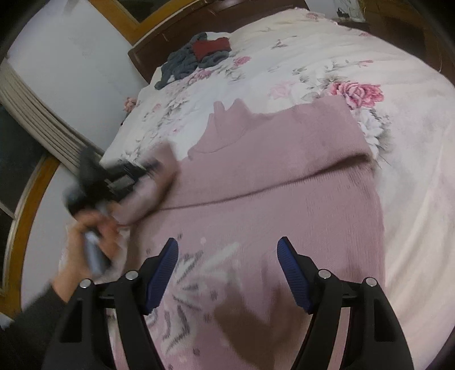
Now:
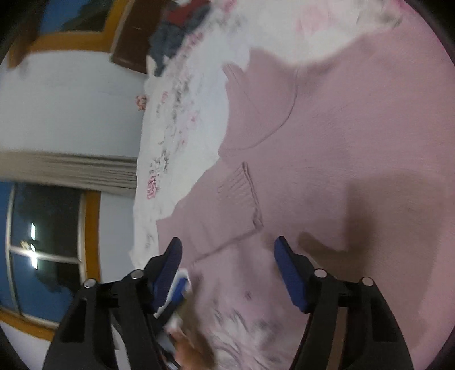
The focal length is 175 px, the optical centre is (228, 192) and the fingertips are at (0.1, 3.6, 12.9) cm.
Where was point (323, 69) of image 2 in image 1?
[267, 118]
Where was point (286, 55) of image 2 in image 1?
[253, 107]
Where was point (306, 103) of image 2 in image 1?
[250, 133]
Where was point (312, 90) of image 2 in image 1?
[255, 127]
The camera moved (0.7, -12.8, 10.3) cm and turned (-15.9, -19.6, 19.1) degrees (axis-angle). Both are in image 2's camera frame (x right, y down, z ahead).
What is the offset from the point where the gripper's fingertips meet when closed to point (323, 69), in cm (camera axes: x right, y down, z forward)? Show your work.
In image 1: (267, 118)
Lens distortion: too large to triangulate
Depth by eye ≈ 12.7 cm
Right of the camera ≈ 9.9 cm
Down from the camera ≈ -12.8 cm
From the fingertips = (right, down, depth) − fingertips = (9.9, -12.8, 12.7) − (0.1, 3.6, 12.9) = (9.8, -16.4, -0.2) cm
Between the fingers? no
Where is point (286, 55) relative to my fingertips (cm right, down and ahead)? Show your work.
In image 1: (253, 107)
Lens distortion: too large to triangulate
Depth by eye ≈ 16.7 cm
Right of the camera ≈ 7.6 cm
Down from the camera ≈ -18.2 cm
From the fingertips = (right, down, depth) − fingertips = (7.6, -18.2, 16.7) − (0.1, 3.6, 12.9) = (7.5, -21.8, 3.8) cm
Between the fingers? no
